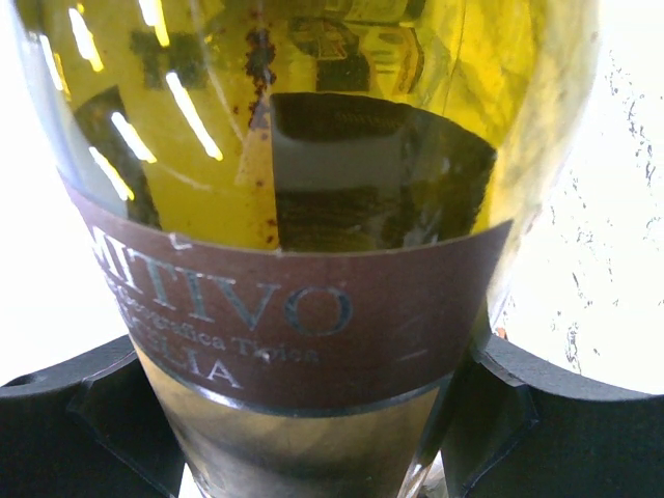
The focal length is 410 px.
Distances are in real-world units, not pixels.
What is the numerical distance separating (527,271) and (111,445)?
33.0 cm

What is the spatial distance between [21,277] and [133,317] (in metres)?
0.613

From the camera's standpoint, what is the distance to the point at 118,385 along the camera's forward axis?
3.02 inches

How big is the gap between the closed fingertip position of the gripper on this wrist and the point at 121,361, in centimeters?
7.4

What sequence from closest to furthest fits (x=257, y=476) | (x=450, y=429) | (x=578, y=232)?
(x=257, y=476), (x=450, y=429), (x=578, y=232)

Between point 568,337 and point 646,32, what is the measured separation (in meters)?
0.206

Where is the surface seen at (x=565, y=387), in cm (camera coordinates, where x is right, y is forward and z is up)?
(3.8, 6.7, -2.2)

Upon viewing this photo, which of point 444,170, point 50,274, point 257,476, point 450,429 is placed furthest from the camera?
point 50,274

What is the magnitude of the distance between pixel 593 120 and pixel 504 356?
0.243 meters

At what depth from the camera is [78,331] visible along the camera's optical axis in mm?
563

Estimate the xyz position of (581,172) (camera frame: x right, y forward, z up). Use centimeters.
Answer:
(16.9, 27.6, 5.6)

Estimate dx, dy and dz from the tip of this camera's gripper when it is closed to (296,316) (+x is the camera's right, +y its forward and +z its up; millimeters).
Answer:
(2, -98, 11)

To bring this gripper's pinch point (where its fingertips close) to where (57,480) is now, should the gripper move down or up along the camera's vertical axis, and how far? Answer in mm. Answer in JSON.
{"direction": "down", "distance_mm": 17}

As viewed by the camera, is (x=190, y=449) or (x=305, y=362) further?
(x=190, y=449)

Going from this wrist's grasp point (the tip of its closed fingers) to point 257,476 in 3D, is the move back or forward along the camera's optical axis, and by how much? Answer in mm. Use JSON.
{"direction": "back", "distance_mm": 77}

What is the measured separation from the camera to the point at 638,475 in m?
0.042

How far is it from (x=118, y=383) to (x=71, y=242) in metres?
0.575

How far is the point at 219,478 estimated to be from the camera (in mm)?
79

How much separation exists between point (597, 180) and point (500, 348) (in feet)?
0.754

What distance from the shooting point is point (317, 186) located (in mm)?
46

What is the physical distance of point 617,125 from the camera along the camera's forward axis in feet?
0.818

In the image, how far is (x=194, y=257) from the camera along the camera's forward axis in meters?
0.049

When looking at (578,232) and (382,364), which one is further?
(578,232)

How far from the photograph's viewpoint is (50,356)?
0.553 m

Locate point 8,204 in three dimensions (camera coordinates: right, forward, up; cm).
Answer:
(-42.7, 52.5, 6.4)

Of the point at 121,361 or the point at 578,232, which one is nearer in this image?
the point at 121,361

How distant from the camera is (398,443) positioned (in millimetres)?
72
